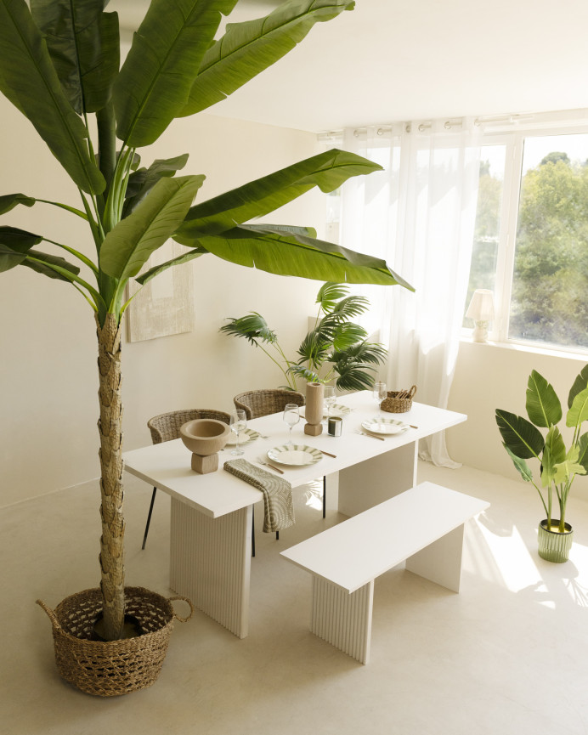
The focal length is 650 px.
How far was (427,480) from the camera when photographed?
16.1ft

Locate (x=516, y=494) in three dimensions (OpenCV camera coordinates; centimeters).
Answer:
(159, 91, 467)

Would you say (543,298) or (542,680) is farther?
(543,298)

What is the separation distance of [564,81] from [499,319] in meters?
1.94

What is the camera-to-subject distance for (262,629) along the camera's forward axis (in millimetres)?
3088

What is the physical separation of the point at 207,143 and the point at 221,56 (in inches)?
112

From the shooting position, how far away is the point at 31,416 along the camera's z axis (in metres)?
4.21

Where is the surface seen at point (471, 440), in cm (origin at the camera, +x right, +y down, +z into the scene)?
(140, 58, 515)

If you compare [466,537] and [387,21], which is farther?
[466,537]

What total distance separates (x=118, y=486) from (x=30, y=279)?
2.12 meters

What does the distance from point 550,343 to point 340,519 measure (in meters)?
2.11

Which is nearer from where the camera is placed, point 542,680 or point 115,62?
point 115,62

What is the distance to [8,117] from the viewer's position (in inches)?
151

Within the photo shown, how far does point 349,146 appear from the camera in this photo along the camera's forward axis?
17.8 feet

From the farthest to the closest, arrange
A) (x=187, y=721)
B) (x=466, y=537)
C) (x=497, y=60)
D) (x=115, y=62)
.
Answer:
1. (x=466, y=537)
2. (x=497, y=60)
3. (x=187, y=721)
4. (x=115, y=62)

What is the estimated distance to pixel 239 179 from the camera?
5.16m

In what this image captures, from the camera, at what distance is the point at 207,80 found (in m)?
2.17

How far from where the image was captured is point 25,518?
4.07 meters

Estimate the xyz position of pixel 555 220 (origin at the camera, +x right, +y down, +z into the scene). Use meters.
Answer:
(1.90, -1.07, 4.73)

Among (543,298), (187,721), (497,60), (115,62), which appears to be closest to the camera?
(115,62)

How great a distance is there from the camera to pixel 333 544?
2900 millimetres

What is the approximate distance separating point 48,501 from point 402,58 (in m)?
3.40

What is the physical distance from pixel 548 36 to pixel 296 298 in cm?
340
